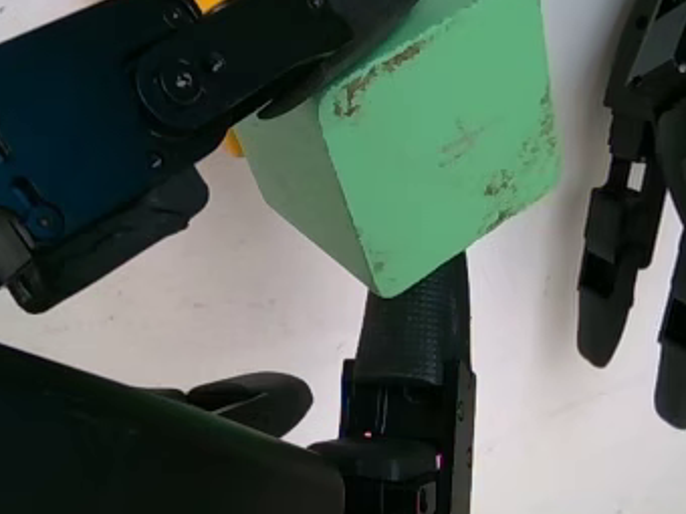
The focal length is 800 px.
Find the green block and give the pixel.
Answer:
[430, 136]

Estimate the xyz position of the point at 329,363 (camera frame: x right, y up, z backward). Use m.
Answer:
(-0.007, -0.054, -0.399)

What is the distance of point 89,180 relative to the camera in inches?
3.28

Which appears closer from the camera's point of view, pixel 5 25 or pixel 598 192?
pixel 5 25

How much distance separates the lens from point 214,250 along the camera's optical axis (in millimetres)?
334

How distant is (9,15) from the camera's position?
251 millimetres

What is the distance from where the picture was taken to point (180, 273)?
0.331 meters

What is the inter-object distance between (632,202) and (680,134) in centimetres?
7.6

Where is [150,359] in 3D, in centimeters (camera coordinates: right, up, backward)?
(-8.6, -4.6, -34.6)

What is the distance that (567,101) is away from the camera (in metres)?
0.390

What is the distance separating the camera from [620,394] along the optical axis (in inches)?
21.40

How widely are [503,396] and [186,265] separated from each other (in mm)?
236

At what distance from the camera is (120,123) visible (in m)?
0.086

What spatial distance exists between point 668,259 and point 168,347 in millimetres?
305

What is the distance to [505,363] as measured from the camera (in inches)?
18.49

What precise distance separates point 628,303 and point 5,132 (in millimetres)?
341
